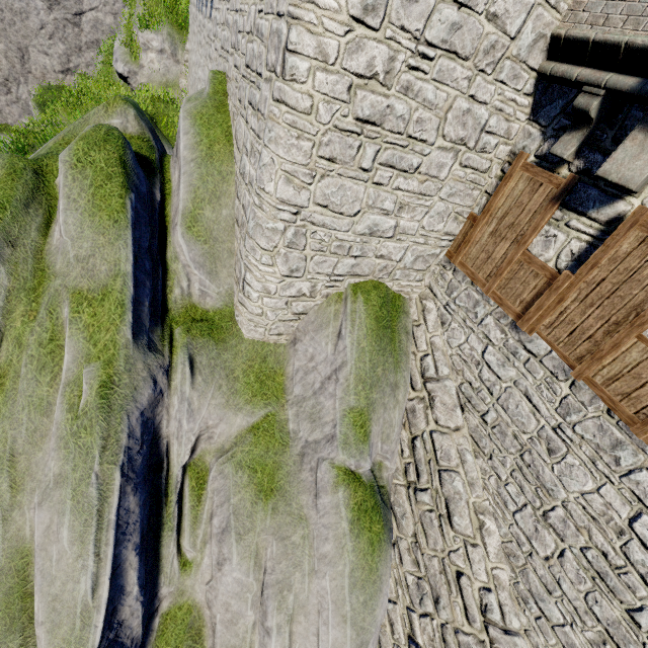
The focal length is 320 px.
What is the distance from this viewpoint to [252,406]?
22.3 ft

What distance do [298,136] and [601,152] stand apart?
168 inches

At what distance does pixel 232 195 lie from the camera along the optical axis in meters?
6.90

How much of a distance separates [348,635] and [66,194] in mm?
9206

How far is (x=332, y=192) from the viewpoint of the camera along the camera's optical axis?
517 cm

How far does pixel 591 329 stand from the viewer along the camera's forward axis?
4652mm

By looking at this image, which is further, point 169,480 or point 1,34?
point 1,34

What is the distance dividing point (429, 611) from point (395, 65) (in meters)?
9.97

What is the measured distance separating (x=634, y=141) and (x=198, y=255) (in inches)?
278

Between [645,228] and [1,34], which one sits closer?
[645,228]

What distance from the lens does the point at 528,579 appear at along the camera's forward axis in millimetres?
5520

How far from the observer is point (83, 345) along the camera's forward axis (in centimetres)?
524

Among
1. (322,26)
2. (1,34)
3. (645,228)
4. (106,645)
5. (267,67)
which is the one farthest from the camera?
(1,34)

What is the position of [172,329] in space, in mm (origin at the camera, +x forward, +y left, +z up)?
(6562, 3066, -113)

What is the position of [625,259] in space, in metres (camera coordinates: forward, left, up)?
(4.31, -4.01, 0.85)

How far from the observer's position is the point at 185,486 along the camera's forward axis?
22.0ft

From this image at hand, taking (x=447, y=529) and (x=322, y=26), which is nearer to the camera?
(x=322, y=26)

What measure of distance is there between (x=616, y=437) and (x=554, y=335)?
1.57 m

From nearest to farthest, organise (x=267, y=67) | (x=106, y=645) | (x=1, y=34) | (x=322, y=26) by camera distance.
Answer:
1. (x=322, y=26)
2. (x=267, y=67)
3. (x=106, y=645)
4. (x=1, y=34)

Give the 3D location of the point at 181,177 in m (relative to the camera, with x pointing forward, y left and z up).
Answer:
(6.89, 3.03, 3.11)

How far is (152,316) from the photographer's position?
617cm

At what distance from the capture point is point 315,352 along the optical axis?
6.73 metres

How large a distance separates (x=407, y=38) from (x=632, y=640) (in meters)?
8.35
